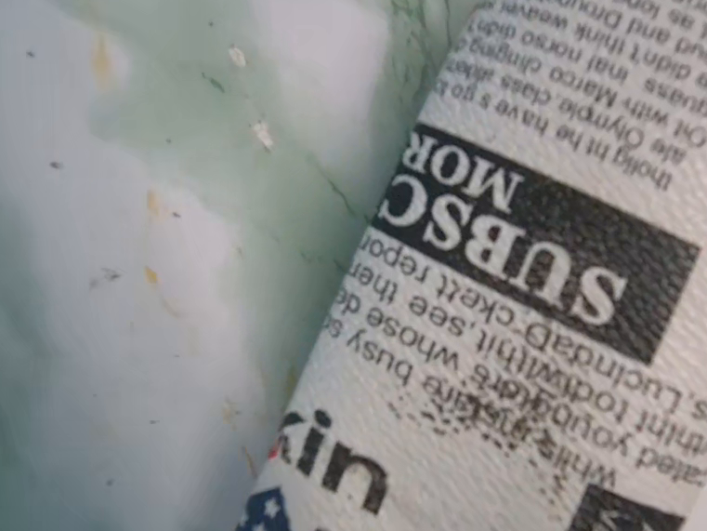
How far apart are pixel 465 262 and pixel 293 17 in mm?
59

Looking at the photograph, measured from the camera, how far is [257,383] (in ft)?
0.402

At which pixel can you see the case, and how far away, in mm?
(548, 333), 79 mm

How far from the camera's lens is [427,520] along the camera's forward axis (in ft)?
0.267

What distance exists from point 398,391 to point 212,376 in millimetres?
51

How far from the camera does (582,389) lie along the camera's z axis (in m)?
0.077

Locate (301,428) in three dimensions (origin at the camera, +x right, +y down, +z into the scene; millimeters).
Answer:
(-7, 22, 92)

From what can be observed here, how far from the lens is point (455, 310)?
83 mm

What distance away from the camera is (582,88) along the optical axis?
0.270 ft

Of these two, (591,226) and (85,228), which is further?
(85,228)

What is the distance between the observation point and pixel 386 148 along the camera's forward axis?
0.387 ft

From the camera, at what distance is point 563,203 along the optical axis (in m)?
0.080

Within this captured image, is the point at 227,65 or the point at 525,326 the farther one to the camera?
the point at 227,65

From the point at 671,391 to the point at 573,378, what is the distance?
1.3 centimetres

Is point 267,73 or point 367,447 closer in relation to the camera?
point 367,447

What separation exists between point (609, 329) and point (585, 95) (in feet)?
0.096

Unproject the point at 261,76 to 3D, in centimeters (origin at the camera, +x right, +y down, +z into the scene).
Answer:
(-1.5, -3.1, 11.9)

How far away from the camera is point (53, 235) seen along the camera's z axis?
0.125 meters
